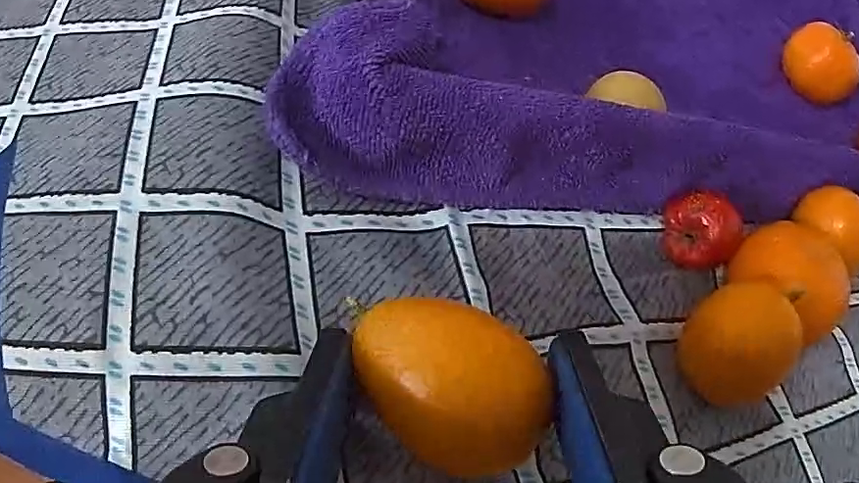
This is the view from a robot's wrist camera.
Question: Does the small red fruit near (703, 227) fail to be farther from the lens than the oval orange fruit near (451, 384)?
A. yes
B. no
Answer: B

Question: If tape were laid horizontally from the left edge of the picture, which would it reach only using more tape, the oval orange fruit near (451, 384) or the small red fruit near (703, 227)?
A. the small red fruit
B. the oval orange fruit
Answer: A

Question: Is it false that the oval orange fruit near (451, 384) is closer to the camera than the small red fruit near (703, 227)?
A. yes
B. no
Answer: B

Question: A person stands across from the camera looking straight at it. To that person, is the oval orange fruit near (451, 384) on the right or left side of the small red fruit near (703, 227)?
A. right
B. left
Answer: A

